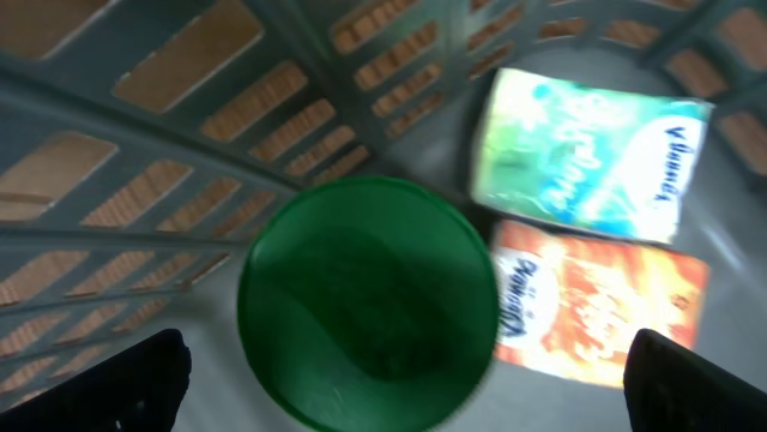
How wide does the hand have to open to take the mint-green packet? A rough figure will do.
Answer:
5 cm
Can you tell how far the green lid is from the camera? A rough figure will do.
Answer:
9 cm
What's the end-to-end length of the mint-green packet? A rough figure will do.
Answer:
8 cm
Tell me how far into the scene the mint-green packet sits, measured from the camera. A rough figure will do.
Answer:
14 cm
